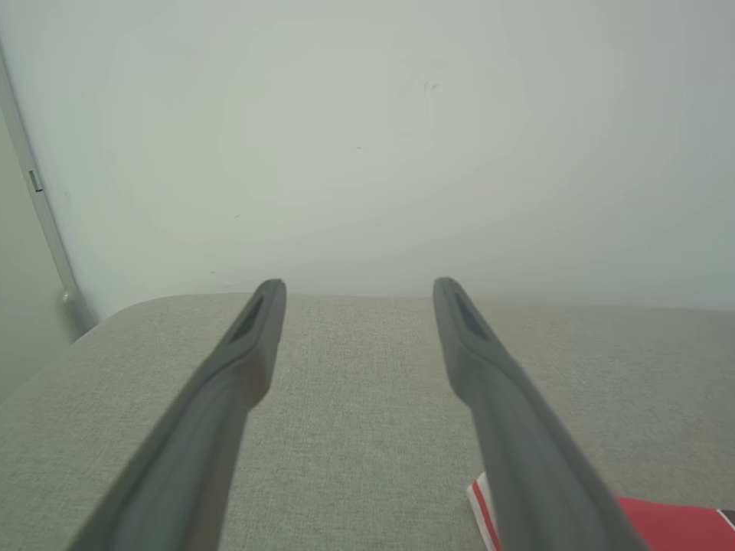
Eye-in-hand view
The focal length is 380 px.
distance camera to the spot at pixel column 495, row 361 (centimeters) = 7.5
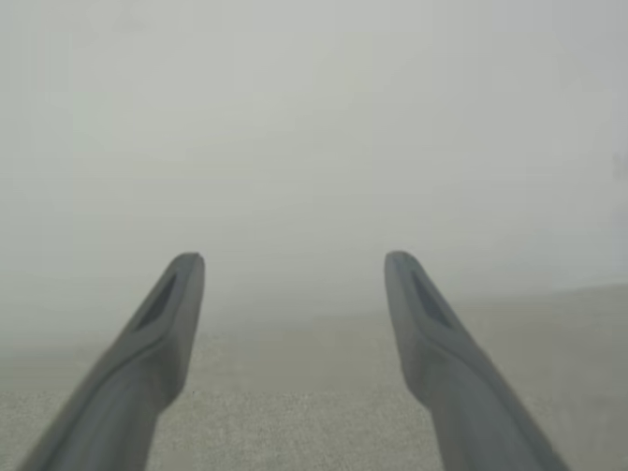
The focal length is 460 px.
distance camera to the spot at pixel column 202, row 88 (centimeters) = 49.4
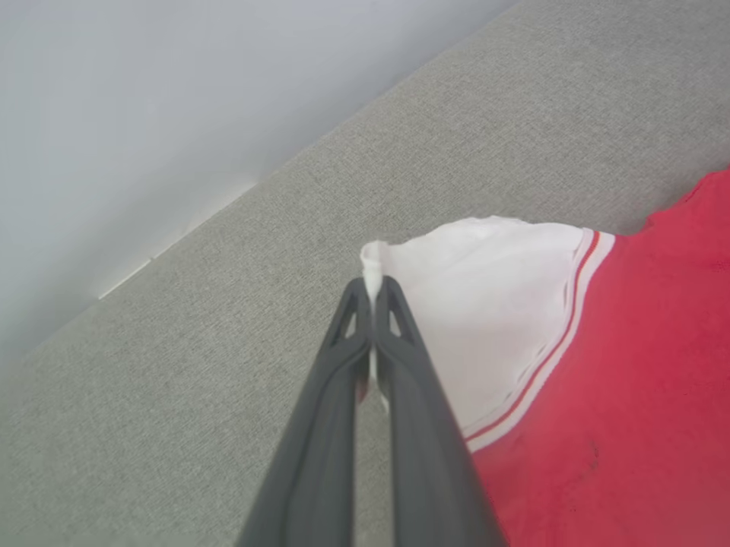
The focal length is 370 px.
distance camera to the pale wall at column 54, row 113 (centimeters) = 31.4
